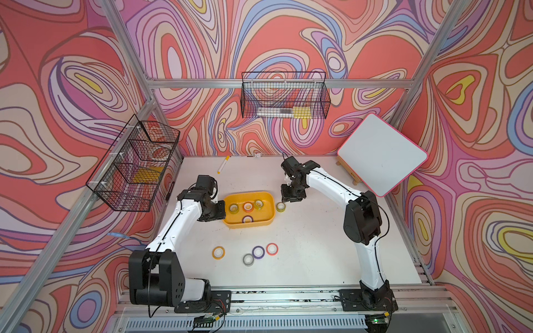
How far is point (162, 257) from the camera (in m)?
0.417
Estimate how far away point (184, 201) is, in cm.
57.2
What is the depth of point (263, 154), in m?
1.262
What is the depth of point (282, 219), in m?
0.966
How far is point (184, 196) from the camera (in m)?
0.597
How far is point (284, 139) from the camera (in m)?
1.187
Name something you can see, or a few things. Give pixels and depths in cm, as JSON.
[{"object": "orange tape roll", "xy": [218, 252], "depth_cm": 86.8}, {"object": "yellow block in basket", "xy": [145, 175], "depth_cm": 73.0}, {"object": "grey clear tape roll", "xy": [248, 259], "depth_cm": 84.5}]
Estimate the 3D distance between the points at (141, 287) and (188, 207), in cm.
20.1
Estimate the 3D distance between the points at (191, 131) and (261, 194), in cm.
53.3
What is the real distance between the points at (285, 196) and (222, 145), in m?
0.571
